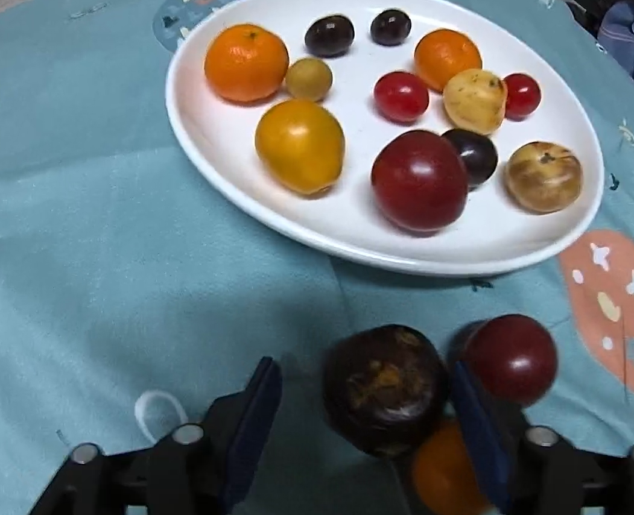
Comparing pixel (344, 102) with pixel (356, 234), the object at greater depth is pixel (344, 102).
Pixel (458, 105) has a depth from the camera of 18.1 centimetres.
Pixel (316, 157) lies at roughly 14.3 centimetres from the camera.
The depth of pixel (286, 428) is 12.4 centimetres.
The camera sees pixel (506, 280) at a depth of 15.8 centimetres.
